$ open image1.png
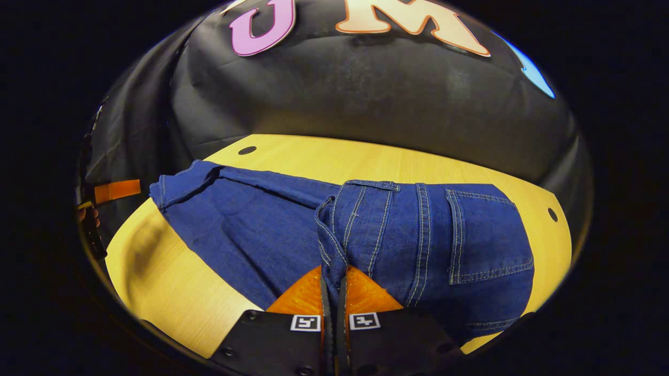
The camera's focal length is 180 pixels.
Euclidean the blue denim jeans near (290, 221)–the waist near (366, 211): 9 cm
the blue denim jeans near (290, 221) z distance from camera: 20 cm
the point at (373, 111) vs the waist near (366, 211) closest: the waist near (366, 211)
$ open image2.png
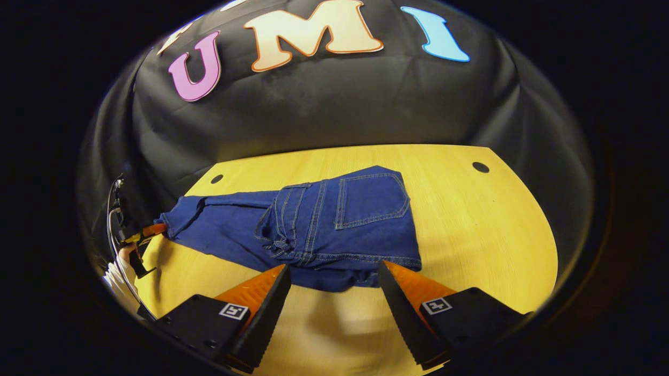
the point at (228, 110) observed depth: 43 cm
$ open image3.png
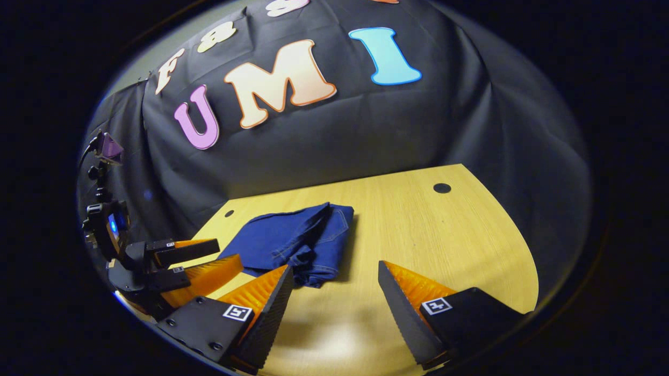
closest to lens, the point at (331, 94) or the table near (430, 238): the table near (430, 238)
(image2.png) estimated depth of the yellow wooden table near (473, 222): 24 cm
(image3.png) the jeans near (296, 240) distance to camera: 31 cm
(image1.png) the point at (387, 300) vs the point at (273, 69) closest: the point at (387, 300)
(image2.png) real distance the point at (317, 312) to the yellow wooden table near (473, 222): 31 cm
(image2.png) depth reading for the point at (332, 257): 21 cm
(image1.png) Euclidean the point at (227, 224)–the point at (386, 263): 20 cm
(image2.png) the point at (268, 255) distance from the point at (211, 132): 55 cm
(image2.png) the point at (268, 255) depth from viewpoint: 25 cm
